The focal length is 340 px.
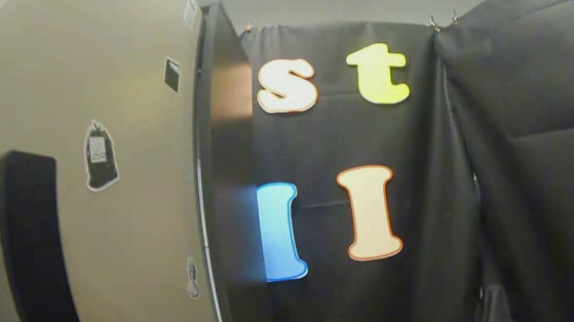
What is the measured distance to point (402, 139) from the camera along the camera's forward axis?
1.284 ft

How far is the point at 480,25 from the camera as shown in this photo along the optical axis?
0.32 metres

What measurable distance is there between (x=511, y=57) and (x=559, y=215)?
0.612ft

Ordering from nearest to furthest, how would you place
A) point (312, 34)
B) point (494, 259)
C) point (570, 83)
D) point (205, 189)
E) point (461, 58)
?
1. point (205, 189)
2. point (570, 83)
3. point (494, 259)
4. point (461, 58)
5. point (312, 34)

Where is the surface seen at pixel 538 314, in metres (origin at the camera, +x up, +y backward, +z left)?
(-0.147, -0.206, -0.233)

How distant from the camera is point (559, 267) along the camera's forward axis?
0.630 ft

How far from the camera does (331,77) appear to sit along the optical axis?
424 mm

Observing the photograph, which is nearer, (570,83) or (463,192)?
(570,83)

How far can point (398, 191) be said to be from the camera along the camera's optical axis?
0.37 metres

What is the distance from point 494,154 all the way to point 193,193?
0.973 feet

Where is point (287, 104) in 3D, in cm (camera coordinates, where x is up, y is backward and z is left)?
(8.2, -41.3, 0.2)

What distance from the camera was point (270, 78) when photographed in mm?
425

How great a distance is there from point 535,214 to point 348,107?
0.853 ft

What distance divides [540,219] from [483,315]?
154 mm

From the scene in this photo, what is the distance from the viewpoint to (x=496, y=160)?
29.2cm

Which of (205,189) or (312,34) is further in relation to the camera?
(312,34)

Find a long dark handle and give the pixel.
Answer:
(43, 292)

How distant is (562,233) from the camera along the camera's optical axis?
194mm
